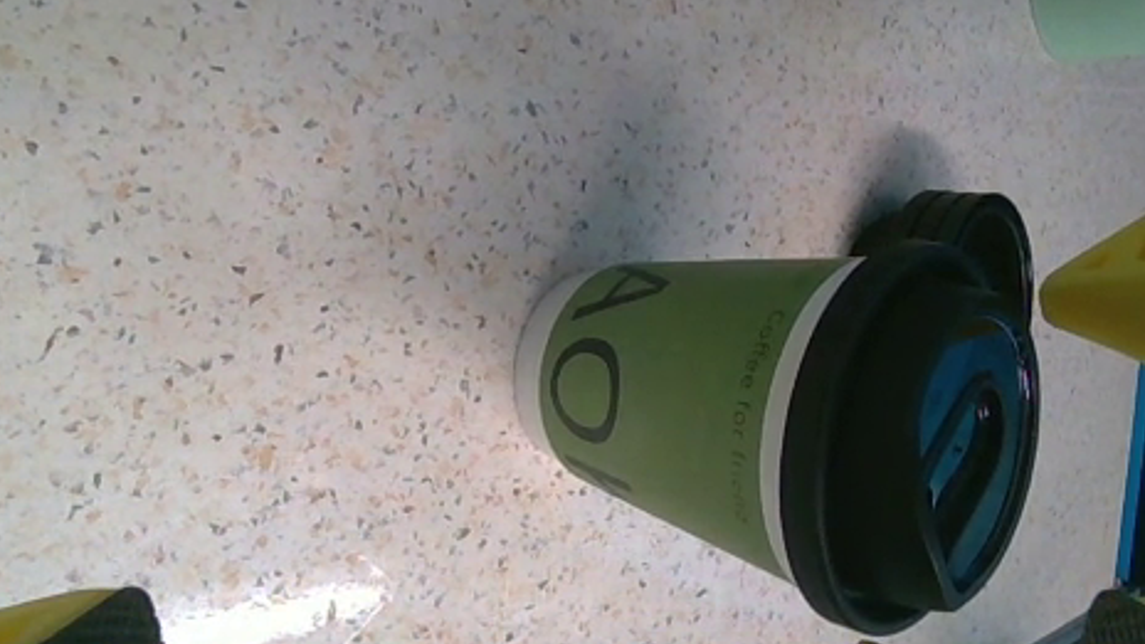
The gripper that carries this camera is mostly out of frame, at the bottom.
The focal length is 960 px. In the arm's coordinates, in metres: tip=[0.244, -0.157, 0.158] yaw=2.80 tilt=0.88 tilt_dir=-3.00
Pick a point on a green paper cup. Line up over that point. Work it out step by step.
Green paper cup: pixel (830, 415)
Spot straight below the gripper: (97, 403)
Gap right in the picture ≈ 0.097 m
Gap up in the picture ≈ -0.001 m
Picture right, in the arm's axes = (cos(yaw), sin(yaw)) = (cos(2.80), sin(2.80)) = (-0.942, 0.335)
Picture up, in the arm's axes = (-sin(yaw), cos(yaw)) = (-0.335, -0.942)
Move = gap right × picture right + gap up × picture up = 0.097 × (-0.942, 0.335) + (-0.001) × (-0.335, -0.942) = (-0.091, 0.033) m
New position = tip + move = (0.244, -0.157) + (-0.091, 0.033) = (0.153, -0.124) m
Distance to move = √((-0.091)² + 0.033²) = 0.097 m
Lined up already (within 0.02 m)? 0.097 ≥ 0.02, so no
